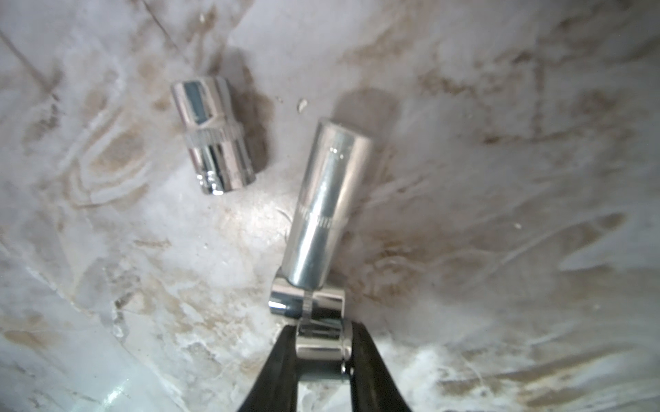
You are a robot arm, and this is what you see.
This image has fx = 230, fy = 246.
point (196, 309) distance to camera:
11.0 centimeters.
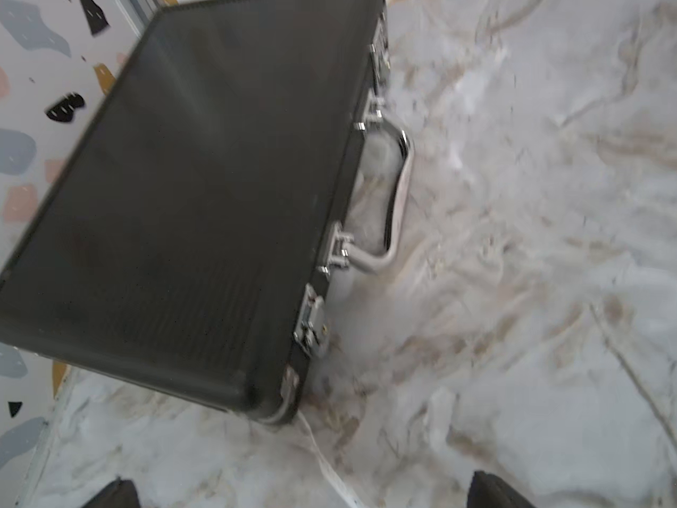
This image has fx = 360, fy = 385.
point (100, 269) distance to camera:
19.3 centimeters.
